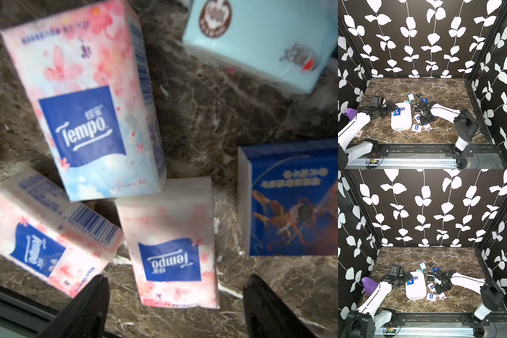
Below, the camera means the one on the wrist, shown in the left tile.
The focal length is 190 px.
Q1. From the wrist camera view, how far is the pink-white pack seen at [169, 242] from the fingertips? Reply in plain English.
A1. Measured from the fingertips, the pink-white pack seen at [169, 242] is 17 mm away.

